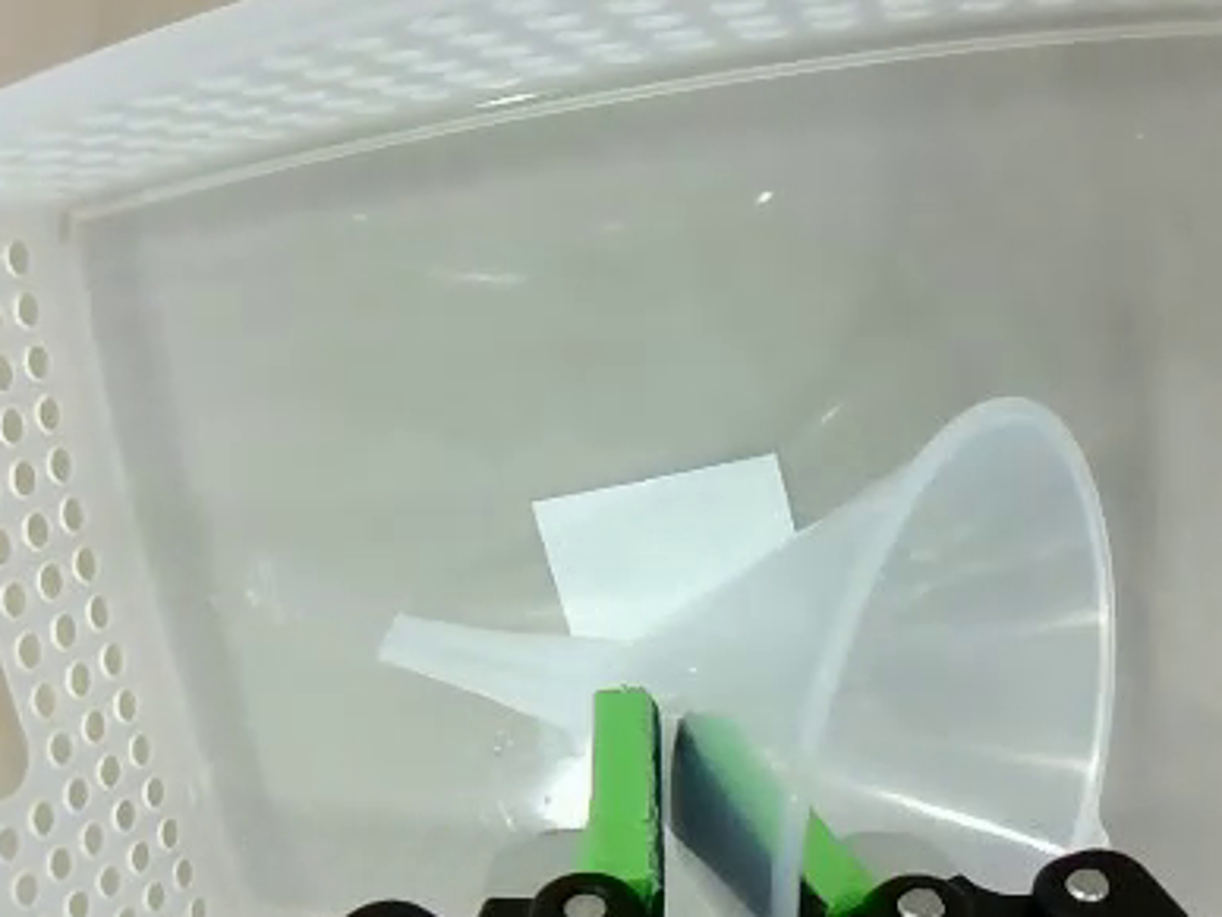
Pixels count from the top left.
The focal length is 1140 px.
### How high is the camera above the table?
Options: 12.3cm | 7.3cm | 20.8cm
20.8cm

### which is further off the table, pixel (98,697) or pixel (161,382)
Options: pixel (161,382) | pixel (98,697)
pixel (98,697)

